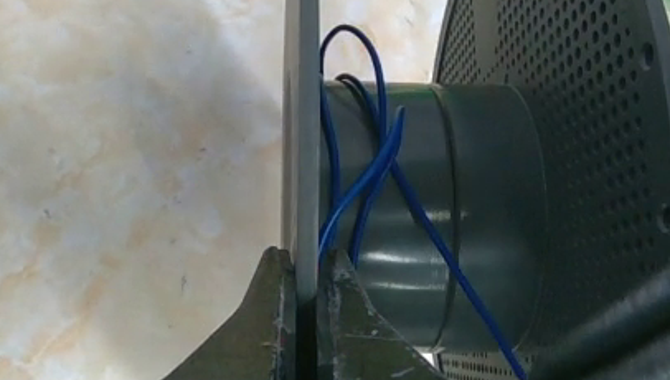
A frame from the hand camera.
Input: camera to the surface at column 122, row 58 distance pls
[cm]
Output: 34 cm
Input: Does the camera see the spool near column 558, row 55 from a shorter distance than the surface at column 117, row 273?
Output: yep
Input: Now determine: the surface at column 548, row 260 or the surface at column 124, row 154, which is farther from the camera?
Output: the surface at column 124, row 154
